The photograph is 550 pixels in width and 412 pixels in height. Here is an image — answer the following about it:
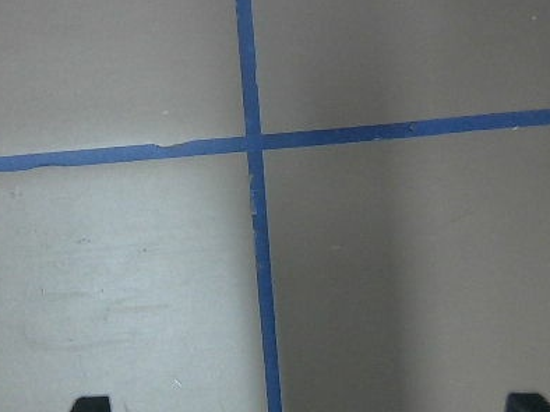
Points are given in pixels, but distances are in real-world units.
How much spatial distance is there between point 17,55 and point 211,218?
6.06 inches

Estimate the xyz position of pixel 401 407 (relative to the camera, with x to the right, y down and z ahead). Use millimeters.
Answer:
(89, 141, 453)

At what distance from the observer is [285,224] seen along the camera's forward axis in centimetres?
42.6

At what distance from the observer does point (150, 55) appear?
40.3 cm

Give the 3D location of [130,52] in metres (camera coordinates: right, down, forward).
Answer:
(-0.088, -0.093, 0.402)

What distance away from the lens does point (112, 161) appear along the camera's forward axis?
41.3 cm

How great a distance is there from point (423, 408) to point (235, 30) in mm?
284

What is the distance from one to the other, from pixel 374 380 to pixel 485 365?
0.253 feet

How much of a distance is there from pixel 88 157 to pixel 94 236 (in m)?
0.051

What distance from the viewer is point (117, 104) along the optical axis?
40.7 cm

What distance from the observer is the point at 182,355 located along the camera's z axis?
0.439 m

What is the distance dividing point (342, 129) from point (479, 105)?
87 mm

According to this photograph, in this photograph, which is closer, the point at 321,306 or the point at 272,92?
the point at 272,92

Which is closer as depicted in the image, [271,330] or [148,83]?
[148,83]

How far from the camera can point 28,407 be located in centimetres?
44.1

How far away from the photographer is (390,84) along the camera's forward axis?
0.413 meters

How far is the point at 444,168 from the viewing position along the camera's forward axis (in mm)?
424

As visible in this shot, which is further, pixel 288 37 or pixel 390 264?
pixel 390 264

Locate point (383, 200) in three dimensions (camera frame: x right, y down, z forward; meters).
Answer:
(0.070, -0.003, 0.426)

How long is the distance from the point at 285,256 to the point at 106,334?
0.132 metres

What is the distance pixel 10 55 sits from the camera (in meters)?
0.399
